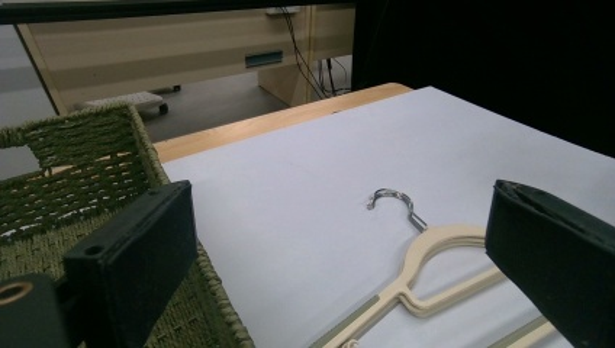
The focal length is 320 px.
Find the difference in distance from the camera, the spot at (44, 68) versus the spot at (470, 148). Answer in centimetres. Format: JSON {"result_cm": 61.0}
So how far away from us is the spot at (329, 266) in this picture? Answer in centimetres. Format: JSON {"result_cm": 31.1}
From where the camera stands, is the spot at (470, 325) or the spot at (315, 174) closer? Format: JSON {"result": "spot at (470, 325)"}
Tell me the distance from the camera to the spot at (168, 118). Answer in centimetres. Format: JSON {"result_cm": 179.6}
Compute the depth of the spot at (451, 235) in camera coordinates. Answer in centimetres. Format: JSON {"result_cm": 34.8}
